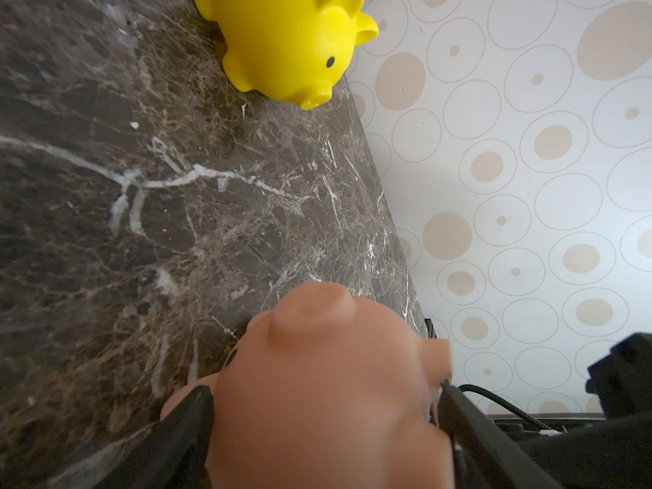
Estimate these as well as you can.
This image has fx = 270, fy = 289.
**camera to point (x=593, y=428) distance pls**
The distance between the lens and point (x=593, y=428) is 91 mm.

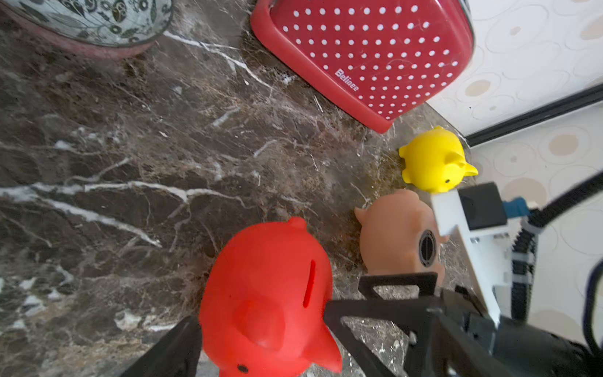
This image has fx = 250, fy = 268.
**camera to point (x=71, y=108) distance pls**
The distance between the lens and point (x=71, y=108) is 208 mm.

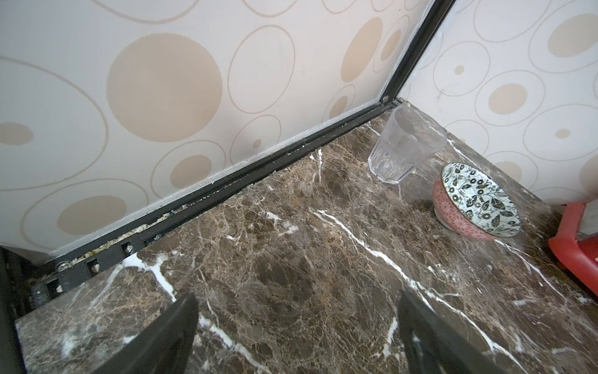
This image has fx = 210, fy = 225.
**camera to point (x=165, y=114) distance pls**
The distance between the lens and point (x=165, y=114) is 216 mm.

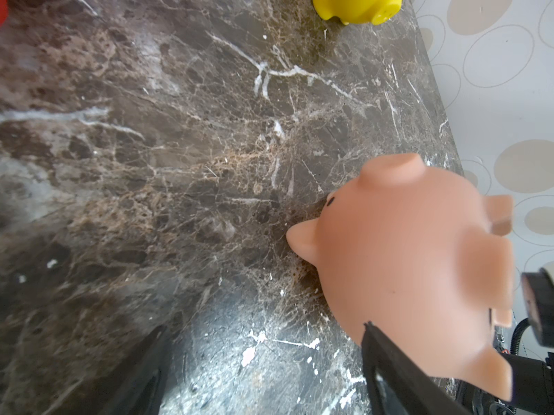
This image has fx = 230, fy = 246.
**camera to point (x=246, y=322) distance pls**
The distance between the lens and point (x=246, y=322) is 137 mm.

